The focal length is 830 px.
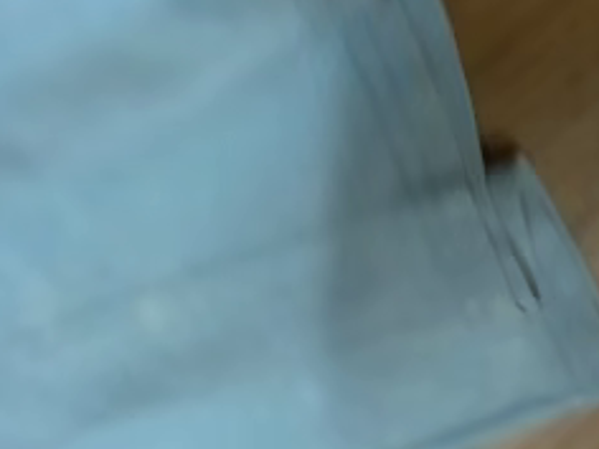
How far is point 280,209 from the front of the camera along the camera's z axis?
0.217m

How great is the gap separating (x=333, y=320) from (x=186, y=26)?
85mm

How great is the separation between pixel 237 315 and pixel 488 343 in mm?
69

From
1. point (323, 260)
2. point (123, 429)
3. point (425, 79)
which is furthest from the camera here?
point (123, 429)

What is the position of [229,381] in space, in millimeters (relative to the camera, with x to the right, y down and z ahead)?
(-18, 44, 239)

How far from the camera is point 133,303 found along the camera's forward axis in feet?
0.762

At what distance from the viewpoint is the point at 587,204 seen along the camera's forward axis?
0.206 m

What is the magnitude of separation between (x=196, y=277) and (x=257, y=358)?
29 mm

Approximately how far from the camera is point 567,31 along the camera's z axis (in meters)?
0.191

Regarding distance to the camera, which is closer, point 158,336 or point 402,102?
point 402,102

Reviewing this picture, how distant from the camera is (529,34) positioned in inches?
7.59

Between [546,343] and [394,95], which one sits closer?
[394,95]

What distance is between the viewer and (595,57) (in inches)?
7.57

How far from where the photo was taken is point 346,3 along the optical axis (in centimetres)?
19.6

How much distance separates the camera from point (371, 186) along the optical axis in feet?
0.695

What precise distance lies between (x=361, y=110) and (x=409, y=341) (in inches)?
2.62

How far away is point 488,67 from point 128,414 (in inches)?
5.53

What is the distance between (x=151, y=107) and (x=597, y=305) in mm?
128

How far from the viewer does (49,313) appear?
0.237 m

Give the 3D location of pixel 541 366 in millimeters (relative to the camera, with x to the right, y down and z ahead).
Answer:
(69, 40, 225)

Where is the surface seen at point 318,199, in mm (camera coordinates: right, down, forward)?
(6, -7, 215)

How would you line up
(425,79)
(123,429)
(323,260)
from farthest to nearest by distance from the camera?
(123,429) > (323,260) > (425,79)

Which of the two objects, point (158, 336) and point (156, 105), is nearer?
point (156, 105)
